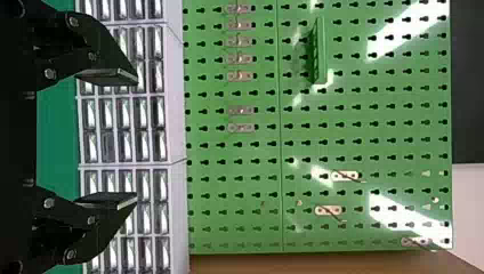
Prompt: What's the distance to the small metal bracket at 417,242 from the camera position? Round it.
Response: 28 in

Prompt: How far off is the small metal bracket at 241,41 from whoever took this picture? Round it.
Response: 28 in

